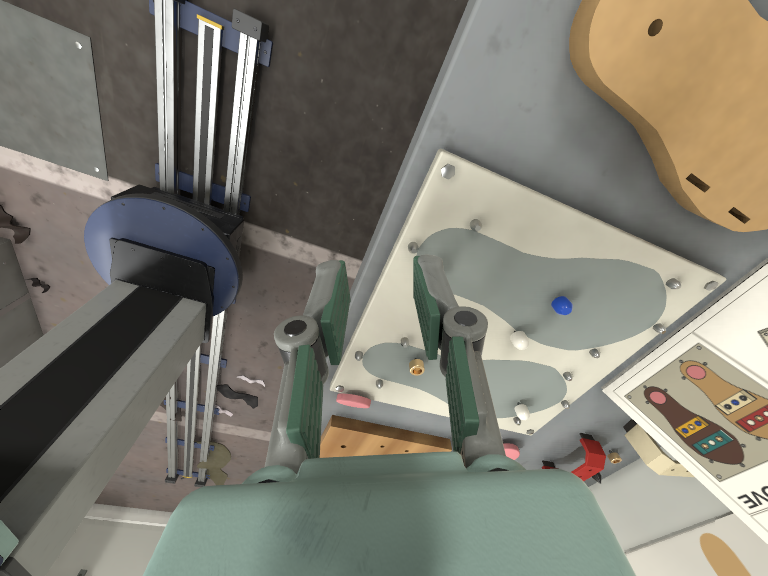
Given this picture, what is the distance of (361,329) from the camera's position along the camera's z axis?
283 millimetres

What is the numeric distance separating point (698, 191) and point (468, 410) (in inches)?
9.95

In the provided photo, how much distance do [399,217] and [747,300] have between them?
32.0cm

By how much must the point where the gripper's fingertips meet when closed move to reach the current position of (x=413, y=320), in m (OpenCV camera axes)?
(0.029, 0.027, 0.142)

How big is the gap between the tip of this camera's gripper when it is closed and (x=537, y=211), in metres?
0.153

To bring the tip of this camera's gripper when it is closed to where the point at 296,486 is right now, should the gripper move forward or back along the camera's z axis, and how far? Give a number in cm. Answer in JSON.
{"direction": "back", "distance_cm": 8.5}

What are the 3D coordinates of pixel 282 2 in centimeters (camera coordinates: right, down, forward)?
(-25.8, -72.7, 75.8)

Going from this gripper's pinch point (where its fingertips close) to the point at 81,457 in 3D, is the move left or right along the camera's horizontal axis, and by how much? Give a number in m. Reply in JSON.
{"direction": "left", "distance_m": 0.586}

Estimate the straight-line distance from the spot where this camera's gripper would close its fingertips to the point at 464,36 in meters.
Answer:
0.159

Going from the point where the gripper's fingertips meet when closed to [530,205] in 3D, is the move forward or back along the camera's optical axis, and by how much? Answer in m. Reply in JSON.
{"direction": "forward", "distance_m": 0.080}

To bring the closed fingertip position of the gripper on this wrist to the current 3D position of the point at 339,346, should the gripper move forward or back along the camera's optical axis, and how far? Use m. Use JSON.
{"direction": "back", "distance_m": 0.019}

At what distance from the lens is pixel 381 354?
303 millimetres

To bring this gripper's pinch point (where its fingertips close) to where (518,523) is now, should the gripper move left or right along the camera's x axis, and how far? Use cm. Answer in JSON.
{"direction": "right", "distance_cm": 2.2}

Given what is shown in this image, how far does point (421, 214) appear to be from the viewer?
21.9cm

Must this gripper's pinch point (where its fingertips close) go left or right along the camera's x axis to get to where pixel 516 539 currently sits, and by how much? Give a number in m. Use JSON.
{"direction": "right", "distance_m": 0.021}

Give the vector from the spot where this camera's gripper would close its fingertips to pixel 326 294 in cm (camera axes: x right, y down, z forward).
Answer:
(-2.1, -0.1, -1.9)

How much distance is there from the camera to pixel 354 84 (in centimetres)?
85.9

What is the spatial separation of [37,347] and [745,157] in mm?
1180

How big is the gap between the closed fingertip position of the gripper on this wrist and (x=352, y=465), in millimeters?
85

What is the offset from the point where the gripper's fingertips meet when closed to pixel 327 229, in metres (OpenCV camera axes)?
(-0.210, -0.223, 0.978)
